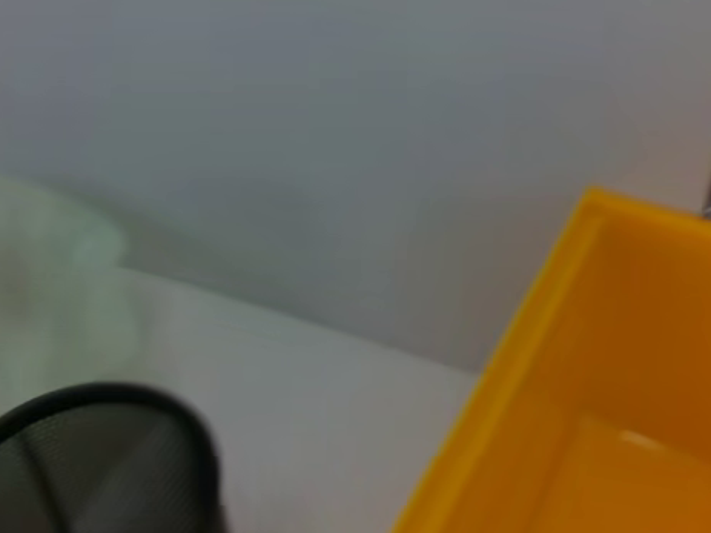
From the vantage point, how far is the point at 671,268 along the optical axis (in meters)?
0.33

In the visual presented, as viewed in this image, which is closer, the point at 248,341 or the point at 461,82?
the point at 461,82

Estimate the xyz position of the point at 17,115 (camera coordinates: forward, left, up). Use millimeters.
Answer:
(459, 161, 72)

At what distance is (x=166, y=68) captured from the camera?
0.40 metres

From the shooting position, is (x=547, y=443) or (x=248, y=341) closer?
(x=547, y=443)

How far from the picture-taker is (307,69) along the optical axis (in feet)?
1.19

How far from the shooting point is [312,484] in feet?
1.29

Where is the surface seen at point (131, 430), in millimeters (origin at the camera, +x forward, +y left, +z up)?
(303, 71, -52)

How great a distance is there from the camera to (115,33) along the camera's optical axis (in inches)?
15.55

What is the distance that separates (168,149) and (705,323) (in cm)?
24.3

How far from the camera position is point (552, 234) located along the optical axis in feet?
1.19

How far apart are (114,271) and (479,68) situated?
0.20 metres

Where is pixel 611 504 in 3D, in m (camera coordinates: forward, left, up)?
(0.375, -0.104, -0.096)

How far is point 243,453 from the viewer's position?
15.97 inches

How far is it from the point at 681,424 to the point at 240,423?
7.42 inches

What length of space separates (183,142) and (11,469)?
17.3 centimetres

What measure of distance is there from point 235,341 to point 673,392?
203mm

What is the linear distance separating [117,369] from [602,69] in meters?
0.25

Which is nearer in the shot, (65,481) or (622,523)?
(65,481)

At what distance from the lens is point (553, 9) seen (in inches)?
11.96

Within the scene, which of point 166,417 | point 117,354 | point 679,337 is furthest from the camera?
point 117,354

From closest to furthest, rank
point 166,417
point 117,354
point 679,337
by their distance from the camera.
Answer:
point 166,417 < point 679,337 < point 117,354

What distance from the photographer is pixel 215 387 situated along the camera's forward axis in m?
0.43
